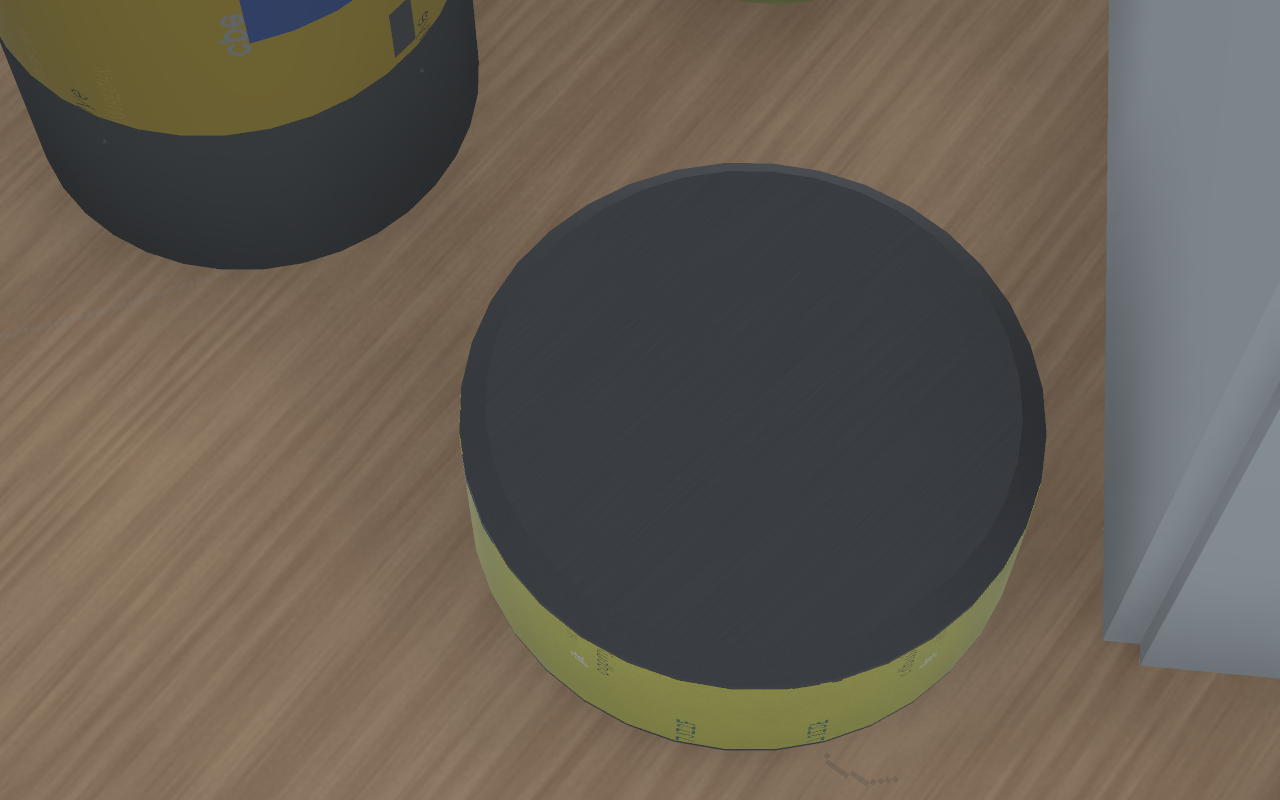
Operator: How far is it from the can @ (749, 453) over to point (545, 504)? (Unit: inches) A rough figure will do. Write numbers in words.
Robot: one inch
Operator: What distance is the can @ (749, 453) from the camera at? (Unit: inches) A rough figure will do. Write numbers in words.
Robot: thirteen inches
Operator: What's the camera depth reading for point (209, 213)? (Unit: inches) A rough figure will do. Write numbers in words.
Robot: fifteen inches
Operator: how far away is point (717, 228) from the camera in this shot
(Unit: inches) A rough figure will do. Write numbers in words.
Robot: fourteen inches
